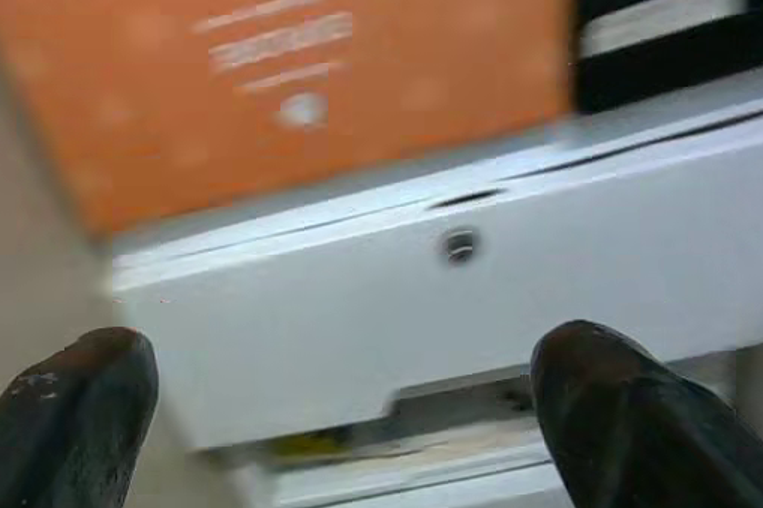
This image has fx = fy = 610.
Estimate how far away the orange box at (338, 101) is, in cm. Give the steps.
True size ≈ 28.2 cm
Opposite edges: (24, 101), (568, 101)
Size in pixels = 568 - 24 = 544 px
Distance from the camera = focal length · true size / size in pixels = 610 · 28.2 / 544 = 31.6 cm
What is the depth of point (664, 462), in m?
0.067
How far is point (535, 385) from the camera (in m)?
0.103
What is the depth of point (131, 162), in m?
0.328
